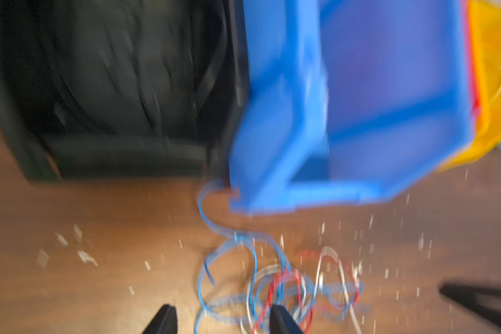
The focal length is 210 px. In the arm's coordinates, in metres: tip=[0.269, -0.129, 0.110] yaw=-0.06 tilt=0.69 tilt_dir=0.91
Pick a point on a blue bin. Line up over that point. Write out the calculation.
Blue bin: at (357, 115)
Spot straight below the gripper: (174, 262)
Offset right in the picture ≈ 0.170 m
Offset up in the picture ≈ 0.127 m
Picture right, in the arm's axes = (cos(yaw), sin(yaw)) = (cos(-0.06), sin(-0.06)) = (0.998, -0.060)
Picture up, in the arm's axes = (-sin(yaw), cos(yaw)) = (0.060, 0.998)
Move = offset right * picture right + offset up * picture up = 0.170 * (0.998, -0.060) + 0.127 * (0.060, 0.998) = (0.177, 0.117) m
Target = tip + move = (0.269, -0.129) + (0.177, 0.117) = (0.446, -0.012) m
Length of the move = sqrt(0.177^2 + 0.117^2) = 0.212 m
Lined up before moving (within 0.02 m)? 0.212 >= 0.02, so no
